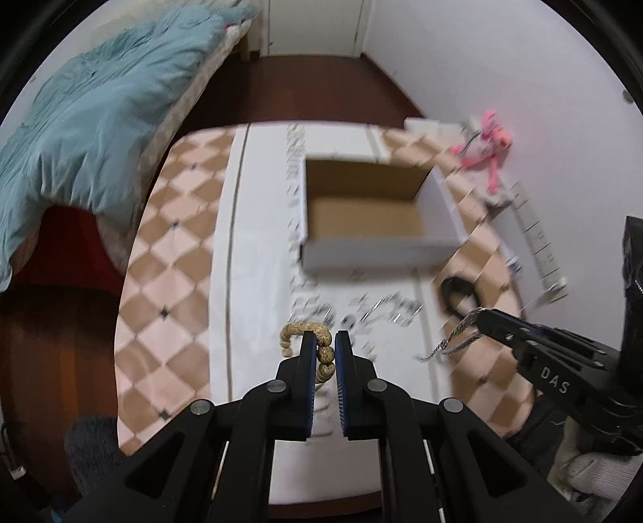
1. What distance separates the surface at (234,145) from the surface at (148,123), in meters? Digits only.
0.212
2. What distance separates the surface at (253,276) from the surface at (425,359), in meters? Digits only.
0.221
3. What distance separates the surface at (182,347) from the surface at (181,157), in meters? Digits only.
0.320
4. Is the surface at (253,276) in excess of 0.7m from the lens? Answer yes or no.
no
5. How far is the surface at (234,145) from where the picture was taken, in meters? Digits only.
0.363
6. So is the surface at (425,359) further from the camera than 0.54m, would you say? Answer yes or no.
no
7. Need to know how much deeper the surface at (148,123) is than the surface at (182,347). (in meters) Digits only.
0.095
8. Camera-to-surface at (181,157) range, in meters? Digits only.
0.345
